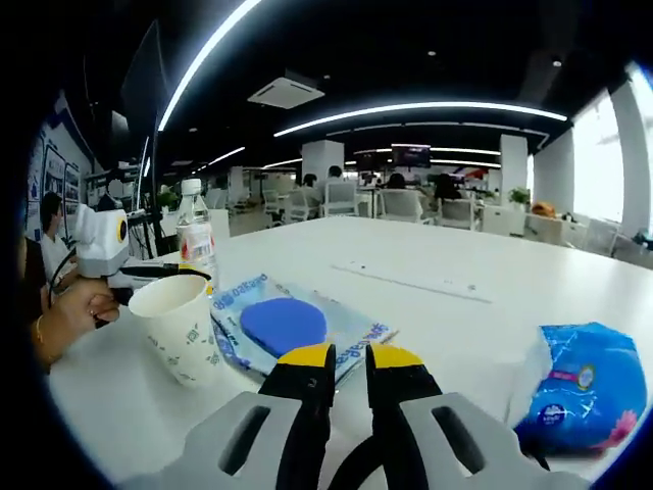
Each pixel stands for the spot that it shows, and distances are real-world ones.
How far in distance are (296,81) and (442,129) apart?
4.09 m

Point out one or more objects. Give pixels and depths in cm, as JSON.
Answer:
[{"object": "paper cup", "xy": [184, 327], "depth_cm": 11.1}]

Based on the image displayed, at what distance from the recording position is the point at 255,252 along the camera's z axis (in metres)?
0.51

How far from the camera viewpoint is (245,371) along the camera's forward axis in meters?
0.16

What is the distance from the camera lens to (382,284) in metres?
0.34

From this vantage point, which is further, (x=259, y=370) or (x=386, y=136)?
(x=386, y=136)

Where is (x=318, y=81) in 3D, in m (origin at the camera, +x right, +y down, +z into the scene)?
(-0.446, -2.809, 2.816)

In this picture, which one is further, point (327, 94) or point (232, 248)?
point (327, 94)

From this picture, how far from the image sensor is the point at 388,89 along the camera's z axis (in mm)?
3090

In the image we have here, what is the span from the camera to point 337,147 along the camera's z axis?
5321 millimetres

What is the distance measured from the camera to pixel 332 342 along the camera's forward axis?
18.4cm

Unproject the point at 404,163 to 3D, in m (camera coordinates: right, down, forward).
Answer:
(0.941, -1.353, 3.184)

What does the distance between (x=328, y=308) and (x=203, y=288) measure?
0.446 ft

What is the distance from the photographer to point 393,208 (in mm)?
2413

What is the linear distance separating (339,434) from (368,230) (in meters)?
0.69

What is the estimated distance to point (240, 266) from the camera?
0.41 meters

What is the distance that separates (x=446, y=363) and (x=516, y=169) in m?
6.00

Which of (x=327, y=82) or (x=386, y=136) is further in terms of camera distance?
(x=386, y=136)
